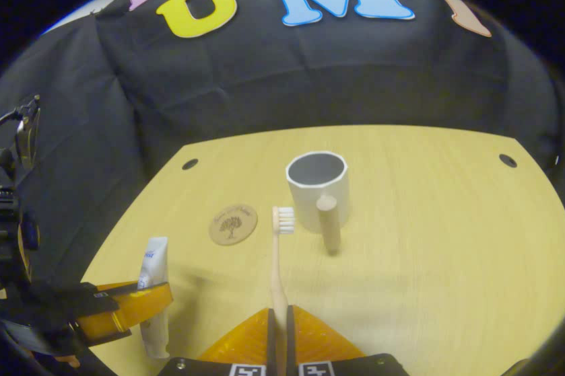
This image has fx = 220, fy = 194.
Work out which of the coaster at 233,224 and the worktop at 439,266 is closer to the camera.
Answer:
worktop
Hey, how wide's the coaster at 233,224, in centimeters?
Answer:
8.8
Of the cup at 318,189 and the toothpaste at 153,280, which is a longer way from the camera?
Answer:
cup
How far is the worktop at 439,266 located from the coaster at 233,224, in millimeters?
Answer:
317
